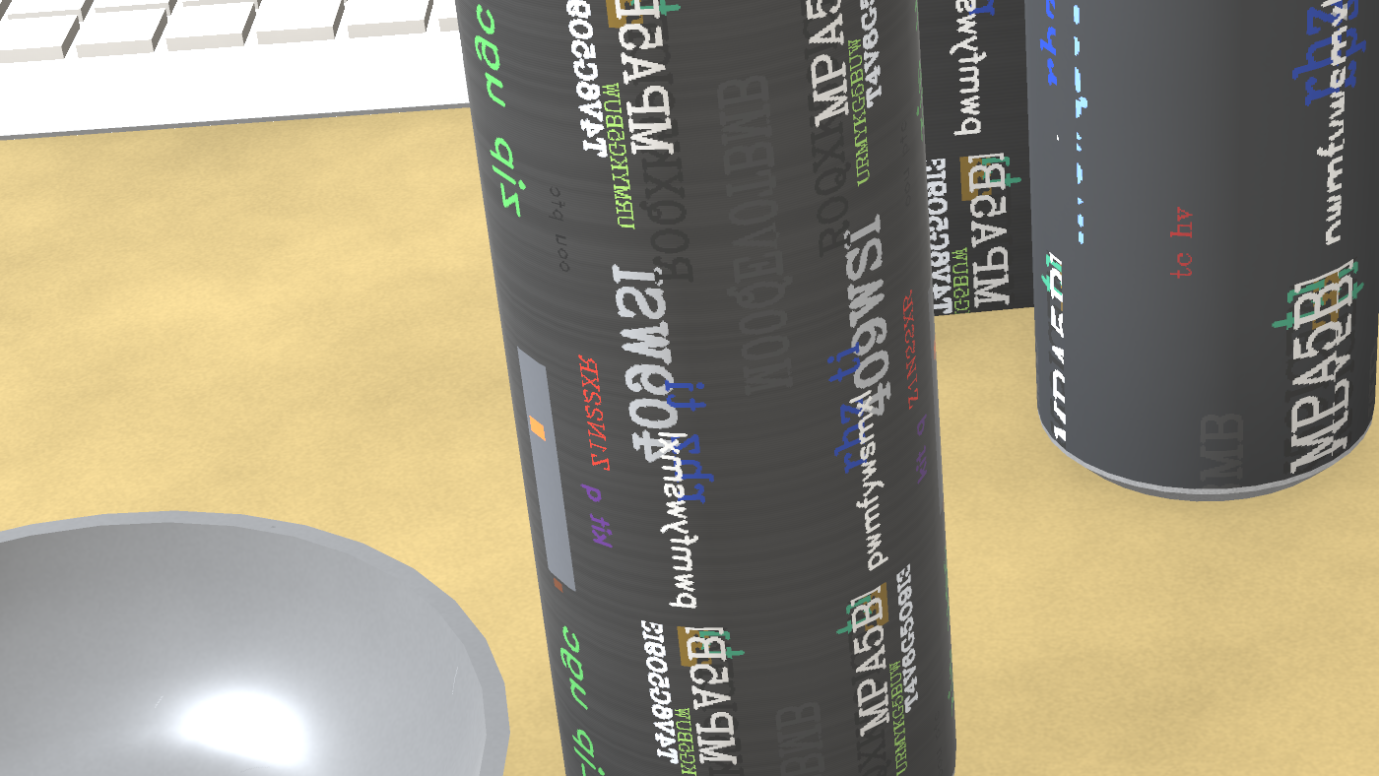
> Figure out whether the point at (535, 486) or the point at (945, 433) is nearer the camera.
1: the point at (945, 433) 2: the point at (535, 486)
2
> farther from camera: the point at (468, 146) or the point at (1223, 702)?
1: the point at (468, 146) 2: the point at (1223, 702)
1
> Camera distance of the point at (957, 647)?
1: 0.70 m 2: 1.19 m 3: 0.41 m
3
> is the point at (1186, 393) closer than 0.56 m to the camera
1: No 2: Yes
2
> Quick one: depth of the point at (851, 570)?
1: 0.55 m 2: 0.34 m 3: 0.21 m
2
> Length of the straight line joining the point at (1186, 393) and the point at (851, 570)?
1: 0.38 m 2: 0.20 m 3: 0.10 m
3
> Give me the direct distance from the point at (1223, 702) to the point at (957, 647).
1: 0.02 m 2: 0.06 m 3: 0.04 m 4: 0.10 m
3
